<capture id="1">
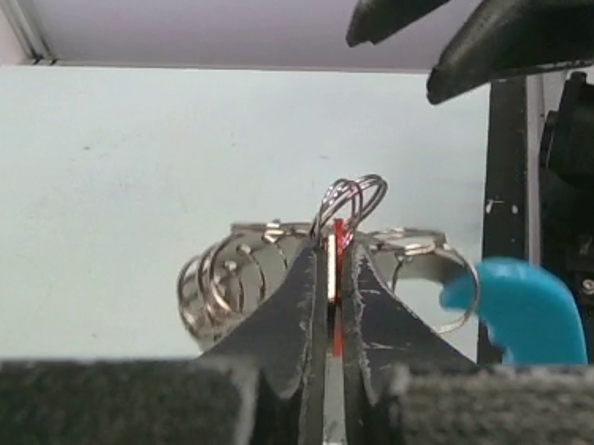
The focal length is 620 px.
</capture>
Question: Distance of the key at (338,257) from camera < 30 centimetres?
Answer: yes

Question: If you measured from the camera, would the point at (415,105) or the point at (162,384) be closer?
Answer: the point at (162,384)

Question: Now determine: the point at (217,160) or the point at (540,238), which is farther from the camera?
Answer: the point at (217,160)

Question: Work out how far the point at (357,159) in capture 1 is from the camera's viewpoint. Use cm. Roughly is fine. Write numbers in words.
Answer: sixty-seven centimetres

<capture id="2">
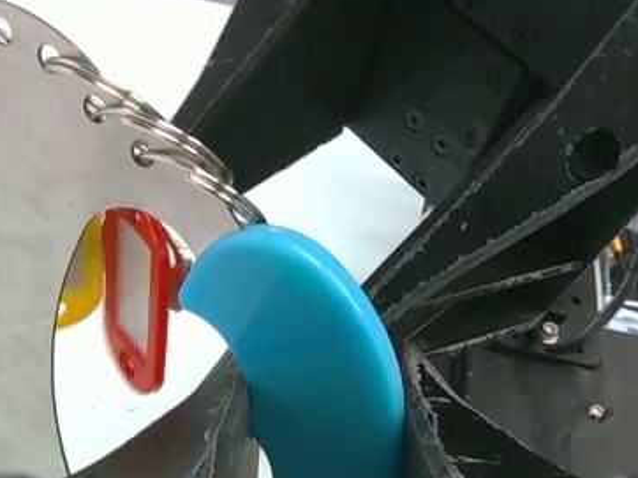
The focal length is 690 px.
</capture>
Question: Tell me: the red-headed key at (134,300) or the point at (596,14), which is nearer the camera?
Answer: the point at (596,14)

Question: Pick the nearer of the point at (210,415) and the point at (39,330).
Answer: the point at (210,415)

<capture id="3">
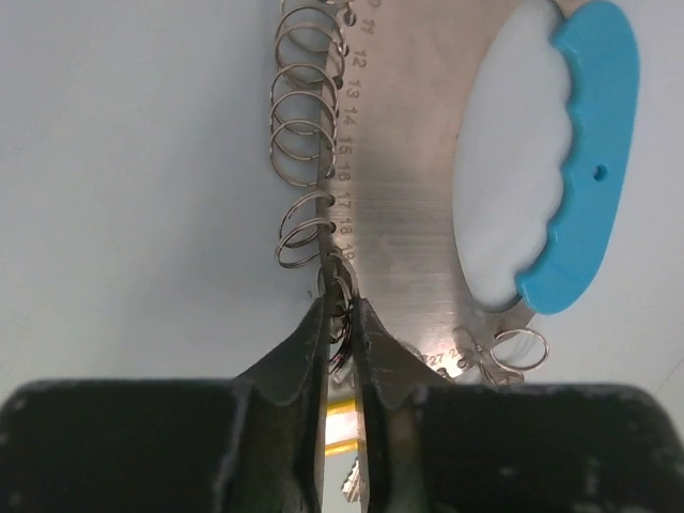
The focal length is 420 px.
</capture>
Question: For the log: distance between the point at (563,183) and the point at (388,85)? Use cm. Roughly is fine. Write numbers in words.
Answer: eight centimetres

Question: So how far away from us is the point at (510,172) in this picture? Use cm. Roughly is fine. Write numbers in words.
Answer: fifteen centimetres

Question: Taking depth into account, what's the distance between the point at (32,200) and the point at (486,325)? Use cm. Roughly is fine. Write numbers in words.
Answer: sixteen centimetres

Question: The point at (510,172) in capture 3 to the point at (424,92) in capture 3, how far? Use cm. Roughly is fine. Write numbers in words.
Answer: four centimetres

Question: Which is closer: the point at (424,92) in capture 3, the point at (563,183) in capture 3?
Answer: the point at (424,92) in capture 3

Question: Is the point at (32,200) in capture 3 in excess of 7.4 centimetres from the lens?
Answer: yes

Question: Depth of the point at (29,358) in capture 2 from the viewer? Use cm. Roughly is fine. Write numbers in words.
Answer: fifteen centimetres

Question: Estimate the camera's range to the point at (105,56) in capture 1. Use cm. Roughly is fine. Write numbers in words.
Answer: ninety-eight centimetres

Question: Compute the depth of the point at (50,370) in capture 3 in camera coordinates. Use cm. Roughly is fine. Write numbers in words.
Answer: fourteen centimetres

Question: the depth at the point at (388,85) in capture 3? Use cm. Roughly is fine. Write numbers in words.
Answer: thirteen centimetres

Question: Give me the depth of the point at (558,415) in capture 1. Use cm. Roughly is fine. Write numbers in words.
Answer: three centimetres

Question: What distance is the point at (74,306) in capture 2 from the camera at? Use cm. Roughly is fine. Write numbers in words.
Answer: fifteen centimetres

